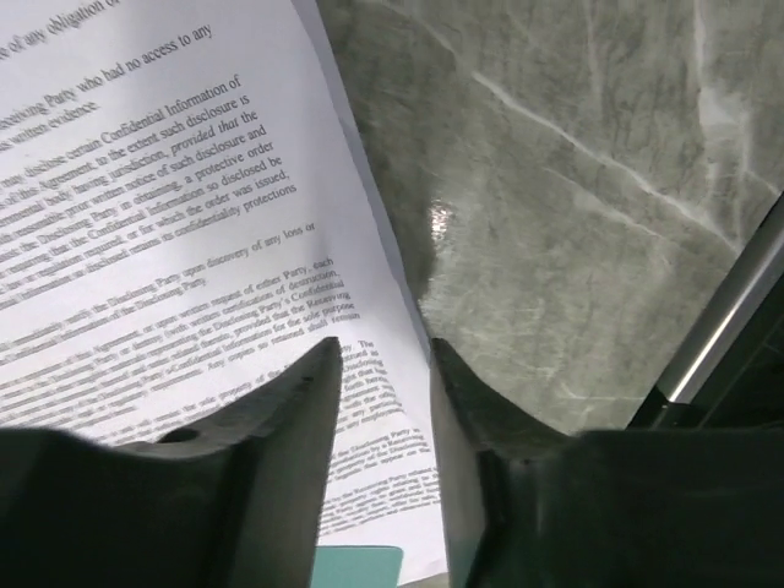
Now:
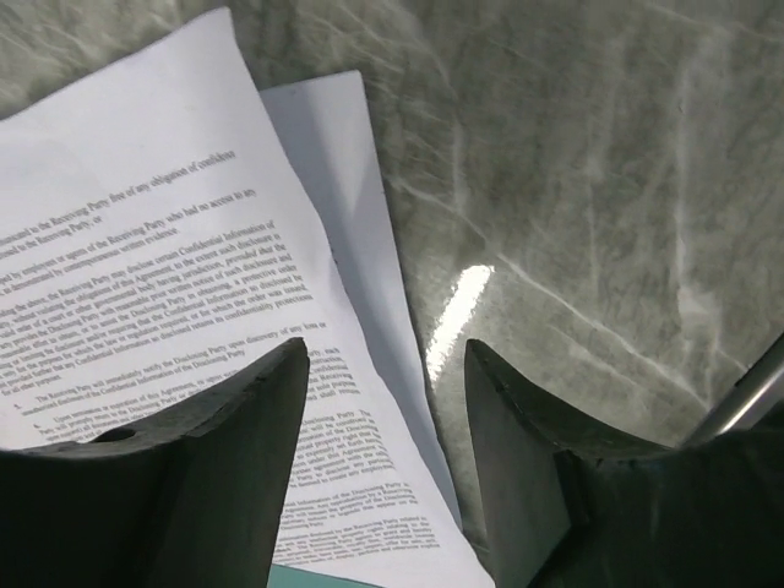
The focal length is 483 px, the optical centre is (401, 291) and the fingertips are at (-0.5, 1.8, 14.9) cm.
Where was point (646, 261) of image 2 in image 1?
[658, 58]
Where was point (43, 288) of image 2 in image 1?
out of view
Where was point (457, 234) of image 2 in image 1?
[417, 50]
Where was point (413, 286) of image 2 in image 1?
[370, 138]
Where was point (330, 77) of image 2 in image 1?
out of view
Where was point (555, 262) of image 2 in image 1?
[546, 75]
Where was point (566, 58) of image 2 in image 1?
out of view
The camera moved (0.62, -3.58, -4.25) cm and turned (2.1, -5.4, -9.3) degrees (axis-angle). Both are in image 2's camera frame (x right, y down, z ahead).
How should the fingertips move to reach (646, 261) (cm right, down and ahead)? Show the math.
Same point in image 1: (658, 58)
Lens distortion: small
Without the rotation = (658, 58) rotated by (-2.1, 5.4, 9.3) degrees = (750, 116)
Disparity in y = 116 − 261 = -145 px
Pixels from centre = 116 − 291 = -175 px
Depth = (focal length × move down − pixels from centre × move ahead) ÷ disparity = (483 × (-3.58) − (-175) × (-4.25)) ÷ (-145) = (-1729.14 − 743.75) ÷ (-145) = -2472.89 ÷ (-145) = 17.1 cm
Right of the camera = (x − centre x) × depth ÷ focal length = (646 − 401) × 17.1 ÷ 483 = 8.7 cm
Down from the camera = (y − centre y) × depth ÷ focal length = (261 − 291) × 17.1 ÷ 483 = -1.1 cm
From the fingertips = (right, down, depth) − fingertips = (8.7, -1.1, 17.1) − (-0.5, 1.8, 14.9) = (9.2, -2.9, 2.2) cm
Between the fingers? no
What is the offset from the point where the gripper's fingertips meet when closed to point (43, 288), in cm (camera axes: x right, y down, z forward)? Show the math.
Same point in image 1: out of view, so can't triangulate
Estimated depth ≈ 18.6 cm
Right of the camera ≈ -14.0 cm
Down from the camera ≈ -0.1 cm
From the fingertips = (right, down, depth) − fingertips = (-14.0, -0.1, 18.6) − (-0.5, 1.8, 14.9) = (-13.5, -1.9, 3.7) cm
Between the fingers? no
